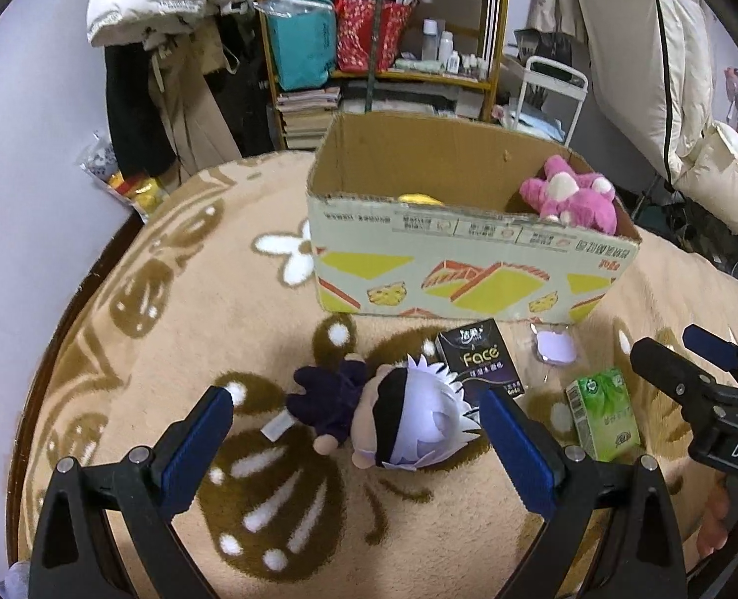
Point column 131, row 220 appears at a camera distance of ninety-one centimetres.
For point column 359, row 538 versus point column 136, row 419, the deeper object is point column 136, row 419.
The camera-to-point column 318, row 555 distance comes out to fourteen centimetres.
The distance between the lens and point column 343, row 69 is seventy-one centimetres.
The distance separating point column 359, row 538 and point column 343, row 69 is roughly one hundred one centimetres.
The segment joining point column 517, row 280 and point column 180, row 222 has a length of thirty-nine centimetres.
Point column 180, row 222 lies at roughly thirty-four centimetres from the camera.
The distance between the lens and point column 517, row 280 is twenty centimetres.
